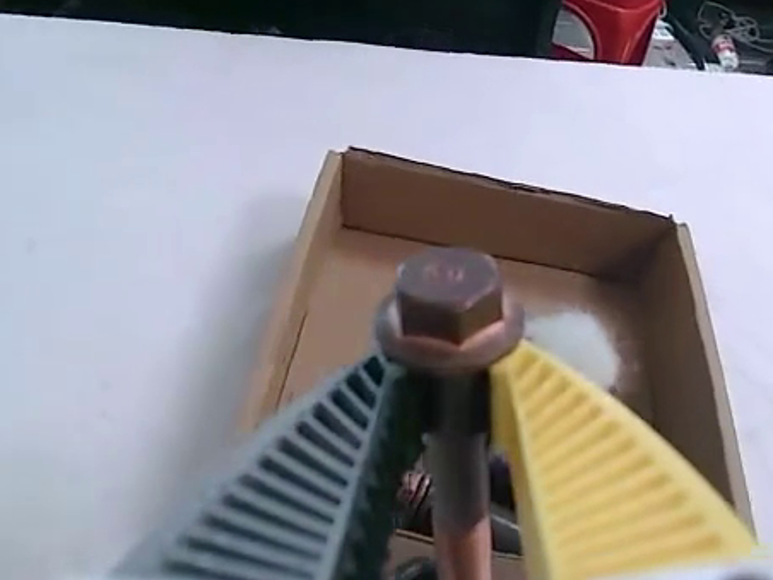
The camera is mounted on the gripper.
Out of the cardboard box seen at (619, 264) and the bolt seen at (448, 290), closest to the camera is the bolt.
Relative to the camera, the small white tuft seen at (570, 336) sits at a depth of 34 cm.
